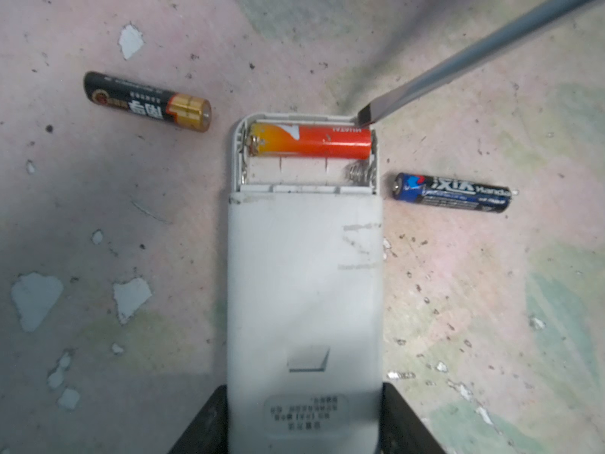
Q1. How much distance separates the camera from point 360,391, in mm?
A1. around 83mm

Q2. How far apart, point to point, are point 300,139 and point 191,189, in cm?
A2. around 4.6cm

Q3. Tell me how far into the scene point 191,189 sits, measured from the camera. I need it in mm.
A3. around 101mm

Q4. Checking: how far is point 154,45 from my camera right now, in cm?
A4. around 10.7cm

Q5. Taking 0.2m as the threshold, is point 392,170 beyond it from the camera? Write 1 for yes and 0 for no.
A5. 0

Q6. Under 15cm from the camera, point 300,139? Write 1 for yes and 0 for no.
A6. 1

